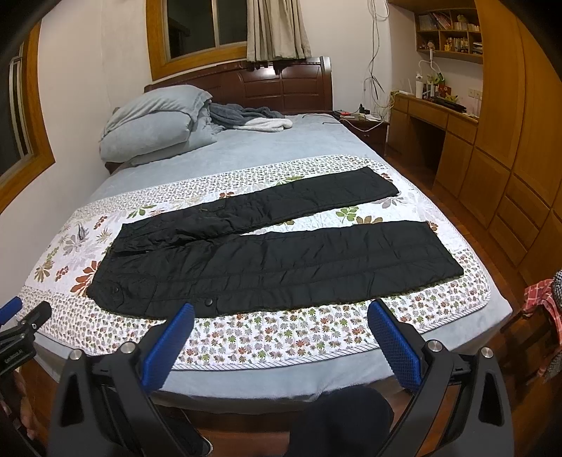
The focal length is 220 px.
The distance from the camera to pixel (290, 224) is 558 mm.
The distance from the camera to pixel (280, 297) is 390 mm.
The distance from the camera to pixel (198, 269) is 457 mm.
The distance from the camera to pixel (217, 287) is 415 mm.
The distance from the camera to pixel (439, 113) is 1203 mm.
The distance from the camera to pixel (365, 260) is 427 mm.
The actual distance between pixel (280, 297) and pixel (365, 260) is close to 194 mm.
